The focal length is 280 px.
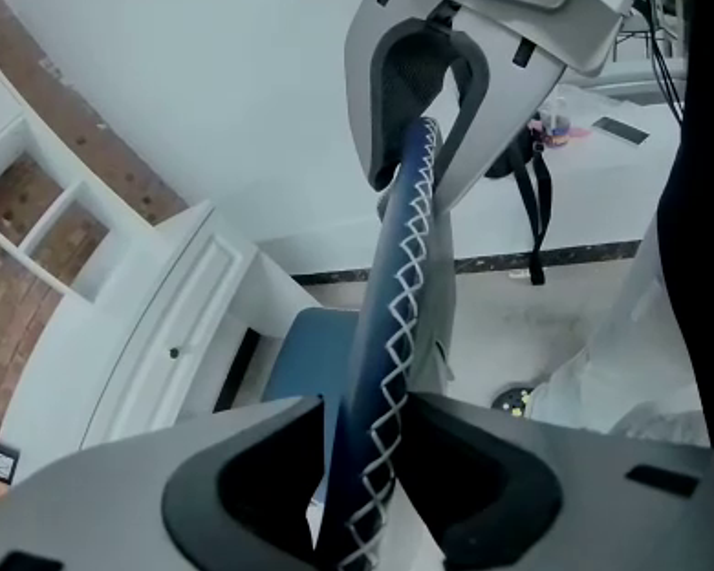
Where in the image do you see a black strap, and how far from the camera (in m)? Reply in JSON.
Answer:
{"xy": [528, 194], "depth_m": 0.662}

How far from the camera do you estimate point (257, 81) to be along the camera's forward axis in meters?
0.583

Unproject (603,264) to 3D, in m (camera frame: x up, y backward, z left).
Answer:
(0.057, -0.767, -0.850)

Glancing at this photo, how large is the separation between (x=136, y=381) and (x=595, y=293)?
1.224m

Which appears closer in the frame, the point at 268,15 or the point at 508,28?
the point at 508,28

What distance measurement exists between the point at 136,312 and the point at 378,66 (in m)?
0.519

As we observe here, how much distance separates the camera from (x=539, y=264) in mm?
843

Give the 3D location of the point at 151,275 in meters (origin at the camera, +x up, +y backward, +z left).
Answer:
(0.014, -0.465, 0.401)

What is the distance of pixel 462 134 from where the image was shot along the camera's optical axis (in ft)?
0.359

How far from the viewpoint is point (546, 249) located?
2.728ft

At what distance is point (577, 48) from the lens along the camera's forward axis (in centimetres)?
6.3

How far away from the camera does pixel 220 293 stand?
22.04 inches

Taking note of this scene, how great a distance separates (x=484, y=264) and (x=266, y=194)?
2.768 ft

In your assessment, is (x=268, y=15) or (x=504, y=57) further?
(x=268, y=15)

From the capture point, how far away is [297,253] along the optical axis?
122.3 centimetres

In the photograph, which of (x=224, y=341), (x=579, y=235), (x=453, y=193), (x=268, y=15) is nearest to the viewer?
(x=453, y=193)

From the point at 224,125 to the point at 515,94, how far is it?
89.8 cm

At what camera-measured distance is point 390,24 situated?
0.318 feet
